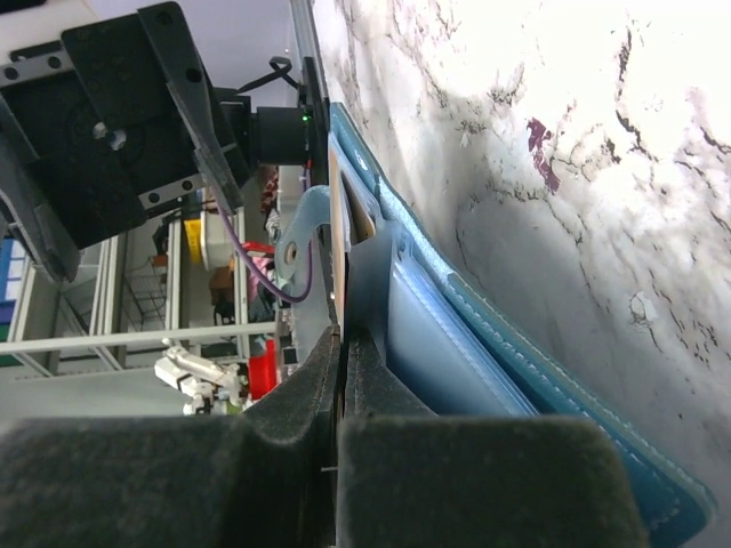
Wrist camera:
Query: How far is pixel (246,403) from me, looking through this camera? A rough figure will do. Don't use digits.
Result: one hundred fourteen centimetres
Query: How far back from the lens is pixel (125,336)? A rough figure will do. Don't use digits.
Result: one hundred ninety-nine centimetres
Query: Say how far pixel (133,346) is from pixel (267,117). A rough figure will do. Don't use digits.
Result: two hundred thirteen centimetres
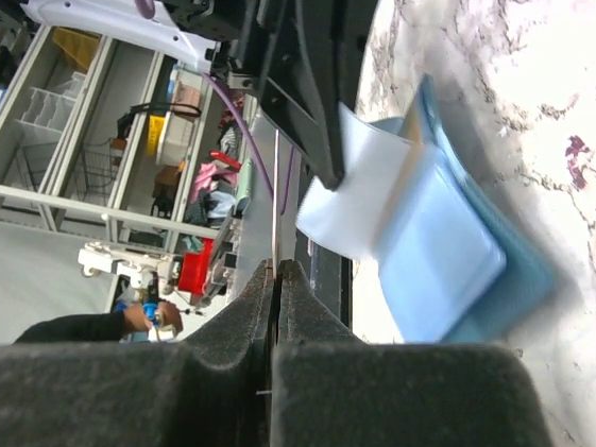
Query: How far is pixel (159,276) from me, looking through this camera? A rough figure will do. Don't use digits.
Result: one hundred sixteen centimetres
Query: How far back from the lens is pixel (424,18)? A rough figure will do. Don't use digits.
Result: thirty-two centimetres
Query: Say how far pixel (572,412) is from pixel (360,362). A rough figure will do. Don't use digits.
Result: seventeen centimetres
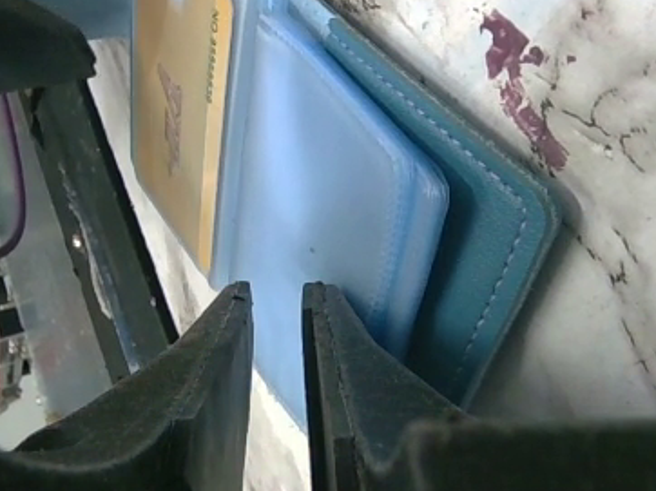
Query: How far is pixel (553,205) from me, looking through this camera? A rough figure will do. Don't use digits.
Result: ten centimetres
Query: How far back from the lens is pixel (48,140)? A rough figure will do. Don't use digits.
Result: forty-one centimetres
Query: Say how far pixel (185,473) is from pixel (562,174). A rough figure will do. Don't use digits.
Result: seven centimetres
